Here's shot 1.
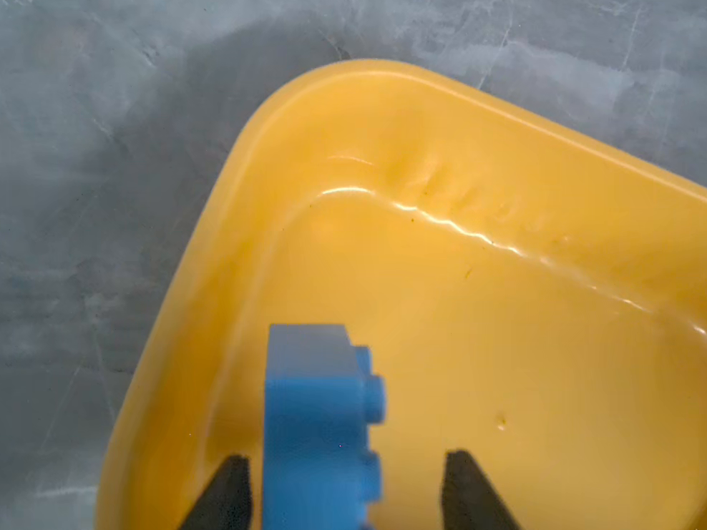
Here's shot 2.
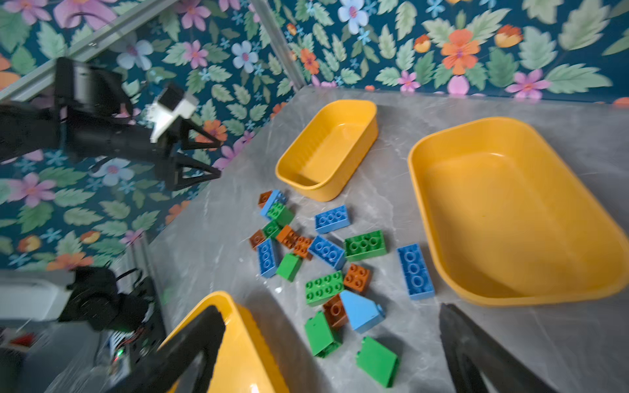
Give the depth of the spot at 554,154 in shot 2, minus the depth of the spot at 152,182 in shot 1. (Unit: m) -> 0.082 meters
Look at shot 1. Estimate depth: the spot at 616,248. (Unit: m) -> 0.195 meters
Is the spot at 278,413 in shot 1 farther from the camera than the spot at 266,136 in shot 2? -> no
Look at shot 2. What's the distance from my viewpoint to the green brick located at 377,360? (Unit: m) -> 0.249 meters
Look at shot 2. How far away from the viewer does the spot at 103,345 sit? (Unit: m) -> 0.466 meters
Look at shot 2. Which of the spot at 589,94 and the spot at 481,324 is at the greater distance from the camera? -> the spot at 589,94
